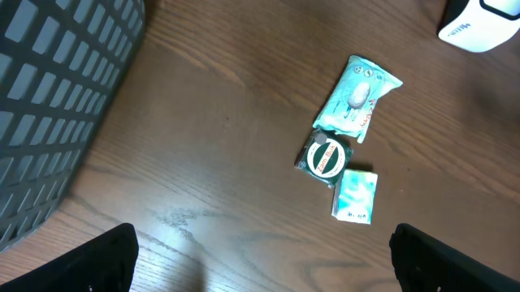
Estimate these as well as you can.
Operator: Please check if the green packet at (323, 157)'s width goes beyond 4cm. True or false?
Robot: true
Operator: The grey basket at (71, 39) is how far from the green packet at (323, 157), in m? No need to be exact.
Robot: 0.31m
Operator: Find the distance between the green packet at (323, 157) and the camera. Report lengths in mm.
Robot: 377mm
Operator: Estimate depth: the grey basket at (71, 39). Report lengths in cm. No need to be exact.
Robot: 21cm
